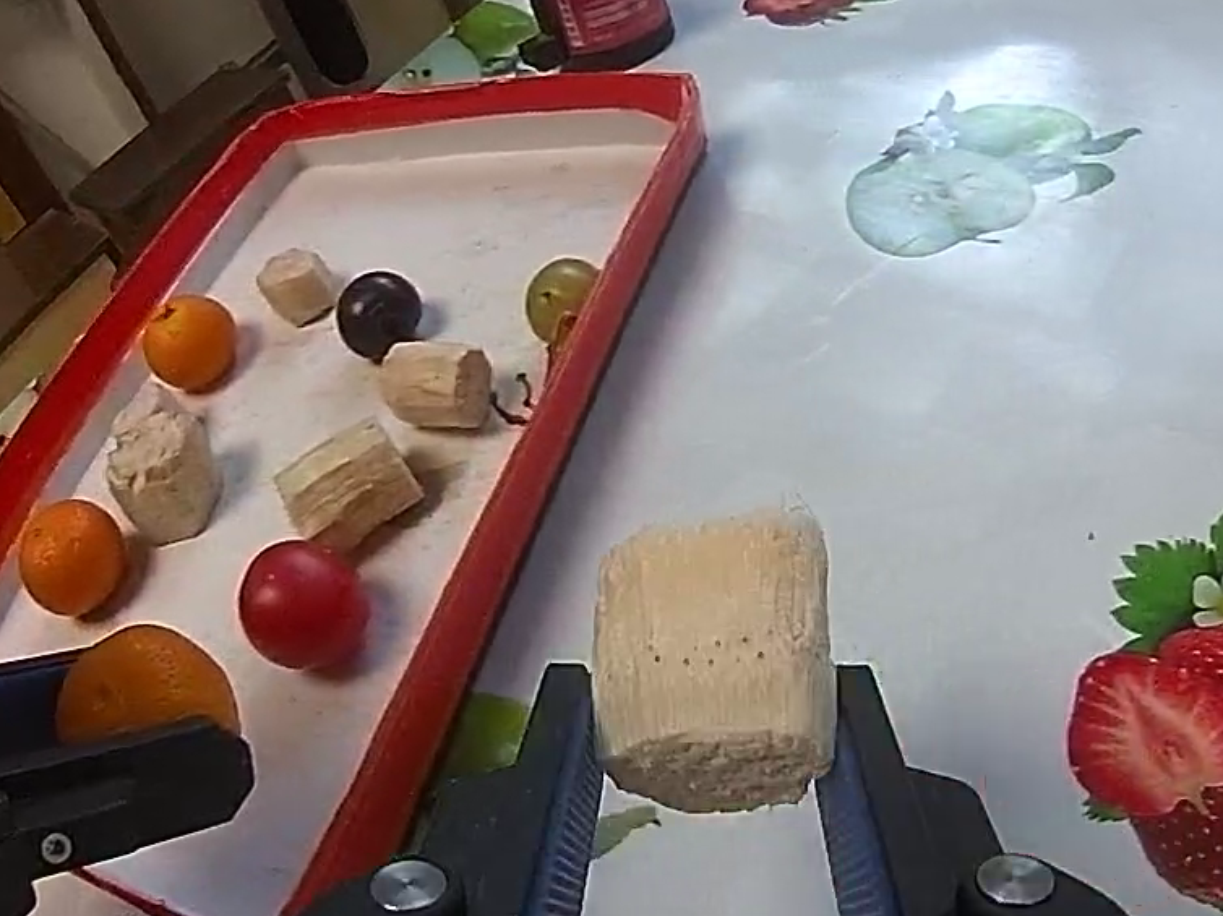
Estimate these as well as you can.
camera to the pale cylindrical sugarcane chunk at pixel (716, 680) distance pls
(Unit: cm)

About 10.7 cm.

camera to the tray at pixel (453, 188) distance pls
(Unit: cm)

About 36.5 cm.

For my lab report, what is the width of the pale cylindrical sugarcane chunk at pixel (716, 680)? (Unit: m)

About 0.027 m.

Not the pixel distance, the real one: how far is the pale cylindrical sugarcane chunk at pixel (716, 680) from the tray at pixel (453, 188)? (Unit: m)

About 0.301 m.

